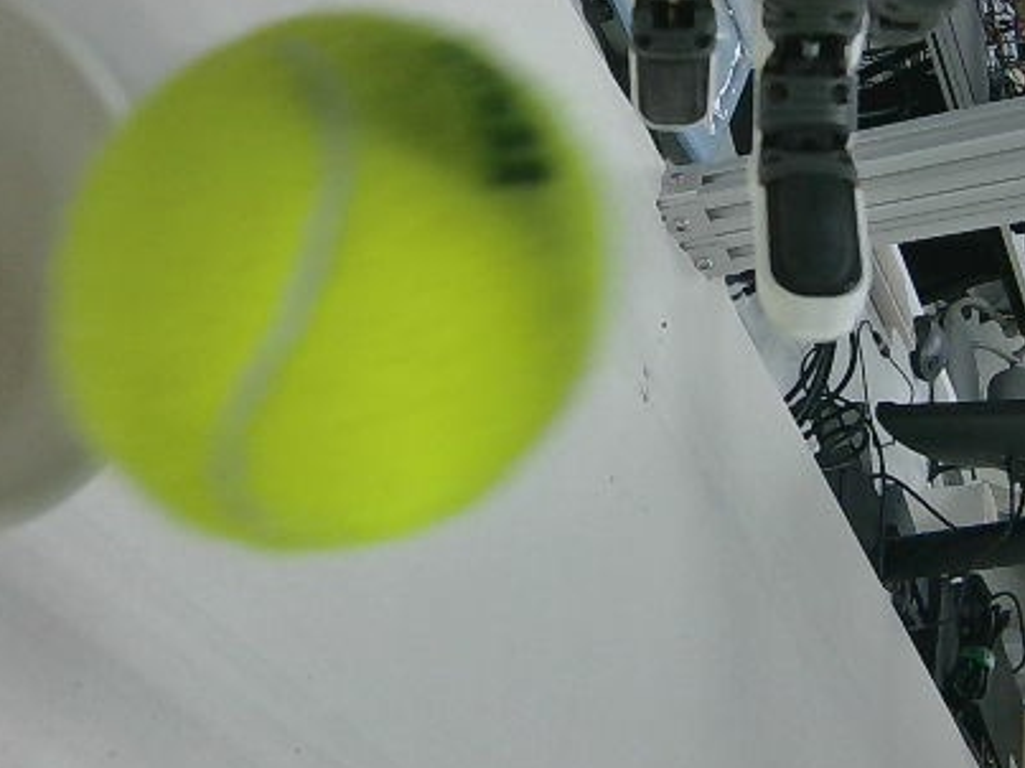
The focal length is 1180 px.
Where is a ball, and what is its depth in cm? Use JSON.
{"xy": [331, 255], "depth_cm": 13.6}
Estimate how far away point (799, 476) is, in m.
0.802
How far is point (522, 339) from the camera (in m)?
0.145
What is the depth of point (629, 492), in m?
0.563
